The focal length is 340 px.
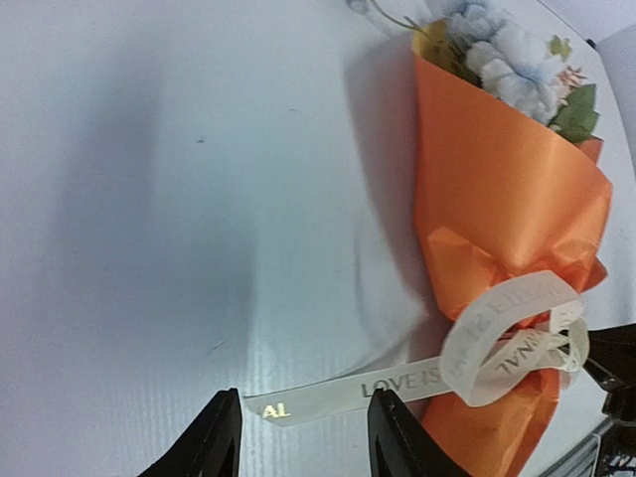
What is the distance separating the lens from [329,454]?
0.187 metres

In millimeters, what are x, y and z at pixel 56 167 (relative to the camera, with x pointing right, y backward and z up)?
(-145, -155, 37)

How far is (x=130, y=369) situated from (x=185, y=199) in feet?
0.327

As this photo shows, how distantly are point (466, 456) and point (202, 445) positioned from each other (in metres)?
0.167

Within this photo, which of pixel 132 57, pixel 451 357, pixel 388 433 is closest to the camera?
pixel 388 433

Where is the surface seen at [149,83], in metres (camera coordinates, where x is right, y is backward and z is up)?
(-0.098, -0.179, 0.091)

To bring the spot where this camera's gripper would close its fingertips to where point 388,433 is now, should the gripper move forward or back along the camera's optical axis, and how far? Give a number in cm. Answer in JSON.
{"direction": "back", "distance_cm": 2.0}

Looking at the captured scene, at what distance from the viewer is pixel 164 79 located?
18.2 centimetres

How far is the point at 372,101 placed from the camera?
231 millimetres

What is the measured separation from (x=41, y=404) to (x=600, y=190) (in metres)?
0.337

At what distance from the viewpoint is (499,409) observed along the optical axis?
154 millimetres

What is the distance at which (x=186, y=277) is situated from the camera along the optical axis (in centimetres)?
17.5

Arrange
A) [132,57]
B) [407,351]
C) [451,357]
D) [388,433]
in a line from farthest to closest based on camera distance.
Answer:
[407,351] > [132,57] > [451,357] > [388,433]

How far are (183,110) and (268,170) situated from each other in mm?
64

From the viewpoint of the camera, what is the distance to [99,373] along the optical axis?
0.493 feet

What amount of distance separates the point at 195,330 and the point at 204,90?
0.142m

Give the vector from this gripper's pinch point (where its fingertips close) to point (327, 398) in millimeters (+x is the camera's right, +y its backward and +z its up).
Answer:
(11, -98, -51)

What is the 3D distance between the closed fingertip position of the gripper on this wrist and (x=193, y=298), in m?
0.104

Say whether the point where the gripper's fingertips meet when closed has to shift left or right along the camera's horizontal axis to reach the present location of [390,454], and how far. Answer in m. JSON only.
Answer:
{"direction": "right", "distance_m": 0.020}

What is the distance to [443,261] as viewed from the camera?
0.177 metres

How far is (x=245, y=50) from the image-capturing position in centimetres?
20.3

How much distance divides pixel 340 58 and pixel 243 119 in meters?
0.092

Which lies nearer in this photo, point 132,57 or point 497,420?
point 497,420

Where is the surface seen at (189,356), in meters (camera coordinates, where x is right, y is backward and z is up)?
(-0.066, -0.169, -0.068)

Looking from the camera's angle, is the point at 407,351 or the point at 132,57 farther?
the point at 407,351

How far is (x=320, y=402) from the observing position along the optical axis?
19.0cm

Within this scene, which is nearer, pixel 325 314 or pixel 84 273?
pixel 84 273
